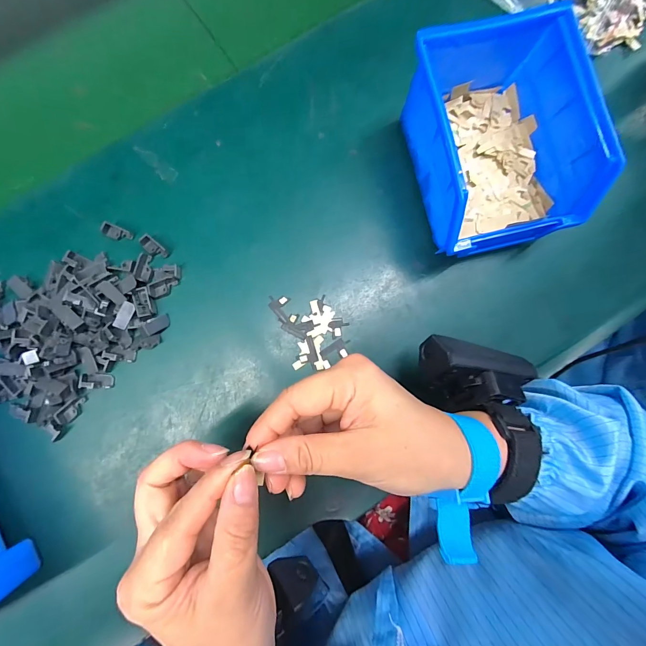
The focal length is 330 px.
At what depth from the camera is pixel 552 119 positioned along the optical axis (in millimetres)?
256

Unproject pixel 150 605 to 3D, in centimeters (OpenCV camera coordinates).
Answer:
(-7.6, 12.3, 13.8)

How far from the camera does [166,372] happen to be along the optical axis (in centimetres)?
25.6

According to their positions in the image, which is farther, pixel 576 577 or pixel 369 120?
pixel 369 120

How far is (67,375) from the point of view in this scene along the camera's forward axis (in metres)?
0.240

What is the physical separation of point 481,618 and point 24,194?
440 millimetres

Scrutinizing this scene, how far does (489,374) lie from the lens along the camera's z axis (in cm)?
20.6

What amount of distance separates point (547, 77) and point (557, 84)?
0.012 m

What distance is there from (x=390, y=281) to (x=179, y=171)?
0.656 feet

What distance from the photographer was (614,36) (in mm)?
311

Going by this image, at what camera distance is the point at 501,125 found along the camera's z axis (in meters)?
0.277

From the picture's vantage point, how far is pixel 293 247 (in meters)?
0.276

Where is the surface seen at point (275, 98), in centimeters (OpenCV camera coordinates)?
(-4.3, -19.5, 28.8)

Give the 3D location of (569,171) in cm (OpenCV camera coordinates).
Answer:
(17.6, -10.9, 25.5)

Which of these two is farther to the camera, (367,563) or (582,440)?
(367,563)

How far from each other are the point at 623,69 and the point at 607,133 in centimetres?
18.3

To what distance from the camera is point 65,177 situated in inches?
10.34

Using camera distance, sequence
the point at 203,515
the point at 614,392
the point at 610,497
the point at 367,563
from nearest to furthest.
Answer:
the point at 203,515 < the point at 610,497 < the point at 614,392 < the point at 367,563

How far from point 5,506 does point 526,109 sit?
1.654 feet

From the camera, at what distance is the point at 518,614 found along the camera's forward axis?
0.611 feet

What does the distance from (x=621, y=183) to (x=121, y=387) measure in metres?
0.466

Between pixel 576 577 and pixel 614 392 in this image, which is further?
pixel 614 392

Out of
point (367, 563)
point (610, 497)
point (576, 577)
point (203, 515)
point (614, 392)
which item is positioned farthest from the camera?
point (367, 563)
